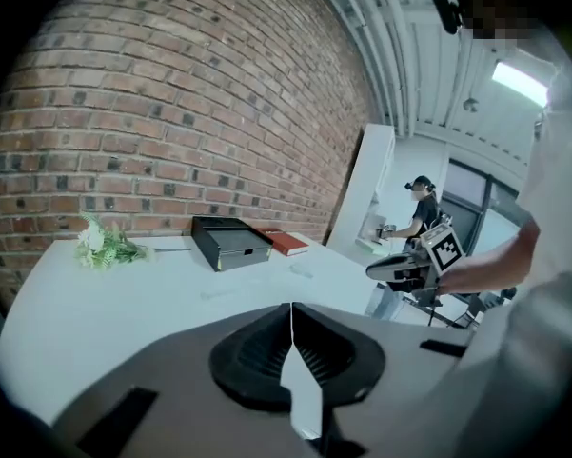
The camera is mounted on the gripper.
(1) Where along the depth axis is the spot at column 296, row 211, counting from the camera? No need to be exact. Say it as you would aloud.
Solution: Ninety-five centimetres.
(2) Distance from camera: which is greater, the spot at column 336, row 163 or the spot at column 257, row 98?
Solution: The spot at column 336, row 163.
(3) What distance is the spot at column 286, row 198 from the camera at? No need to be exact. Say it as you would aloud.
Solution: Eighty-three centimetres.
(4) Estimate the real-world distance between the spot at column 343, row 113 and the spot at column 296, row 245. No need to be exact. Say it as you would aloud.
Solution: One hundred seven centimetres.
(5) How far from the camera would you say the spot at column 339, row 145 is? No need to be exact. Say it as you would aloud.
Solution: One hundred two centimetres.
